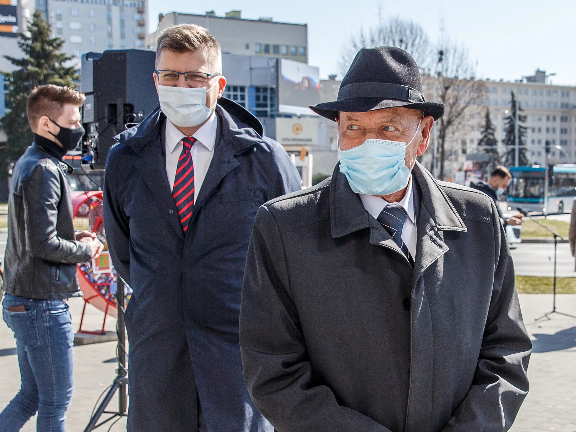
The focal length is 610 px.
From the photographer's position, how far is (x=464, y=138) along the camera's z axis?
67.8m

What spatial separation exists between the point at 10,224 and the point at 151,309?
1520mm

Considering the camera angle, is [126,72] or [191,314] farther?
[126,72]

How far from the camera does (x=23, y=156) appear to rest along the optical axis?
142 inches

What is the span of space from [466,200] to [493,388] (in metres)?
0.59

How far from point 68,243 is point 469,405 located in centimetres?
253

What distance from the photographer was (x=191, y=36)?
2.67 m

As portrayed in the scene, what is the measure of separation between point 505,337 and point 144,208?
4.92 feet

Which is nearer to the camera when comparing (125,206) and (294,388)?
(294,388)

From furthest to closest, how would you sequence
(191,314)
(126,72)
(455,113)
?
(455,113) > (126,72) > (191,314)

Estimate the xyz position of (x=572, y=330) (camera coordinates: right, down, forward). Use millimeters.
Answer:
(3756, 1510, 8044)

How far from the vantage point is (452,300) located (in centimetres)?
180

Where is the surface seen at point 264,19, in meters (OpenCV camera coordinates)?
(-3.07, -25.36, 78.75)

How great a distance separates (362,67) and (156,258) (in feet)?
3.87

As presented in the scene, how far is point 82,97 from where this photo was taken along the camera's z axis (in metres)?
3.98

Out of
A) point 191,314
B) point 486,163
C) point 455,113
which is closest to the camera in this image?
point 191,314

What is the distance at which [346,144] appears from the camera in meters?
1.98

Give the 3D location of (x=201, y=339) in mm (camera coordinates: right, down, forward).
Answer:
(-346, 493, 2439)

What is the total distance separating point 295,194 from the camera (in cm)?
190

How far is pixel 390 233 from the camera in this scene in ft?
6.08

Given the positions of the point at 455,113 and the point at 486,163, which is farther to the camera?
the point at 486,163

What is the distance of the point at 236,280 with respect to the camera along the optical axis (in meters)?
2.51

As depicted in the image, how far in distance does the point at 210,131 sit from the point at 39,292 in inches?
57.4
